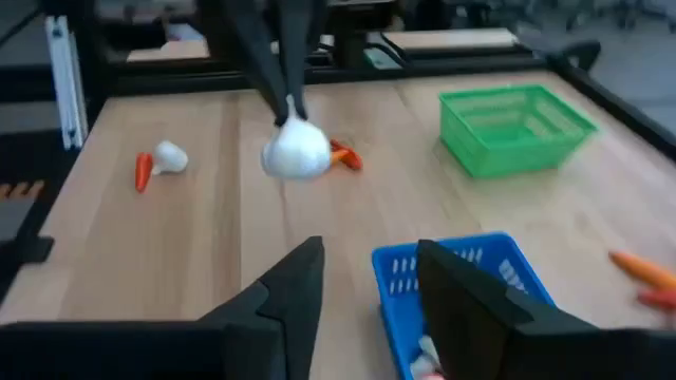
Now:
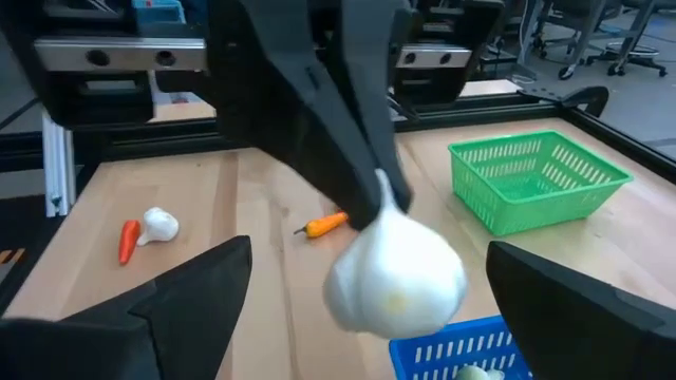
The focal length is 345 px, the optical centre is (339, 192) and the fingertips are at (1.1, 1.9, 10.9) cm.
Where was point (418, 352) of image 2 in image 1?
[395, 263]
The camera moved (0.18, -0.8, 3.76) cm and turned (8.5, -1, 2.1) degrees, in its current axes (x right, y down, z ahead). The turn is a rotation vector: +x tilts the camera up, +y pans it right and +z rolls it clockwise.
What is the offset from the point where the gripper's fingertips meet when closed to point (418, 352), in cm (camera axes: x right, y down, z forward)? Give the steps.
In image 1: (395, 263)
Lens distortion: small
Corrected for the turn = (395, 263) rotated by (-8.5, 1, -2.1) degrees = (407, 316)
Disparity in y = 316 − 352 = -36 px
Pixels from centre = 316 − 192 = 124 px
Depth = (focal length × move down − pixels from centre × move ahead) ÷ disparity = (345 × (-0.8) − 124 × 3.76) ÷ (-36) = (-276 − 466.24) ÷ (-36) = -742.24 ÷ (-36) = 20.6 cm
Right of the camera = (x − centre x) × depth ÷ focal length = (418 − 339) × 20.6 ÷ 345 = 4.7 cm
Down from the camera = (y − centre y) × depth ÷ focal length = (352 − 192) × 20.6 ÷ 345 = 9.6 cm
Offset = (right, down, depth) − fingertips = (4.7, 9.6, 20.6) − (1.1, 1.9, 10.9) = (3.6, 7.7, 9.7) cm
Between the fingers? no
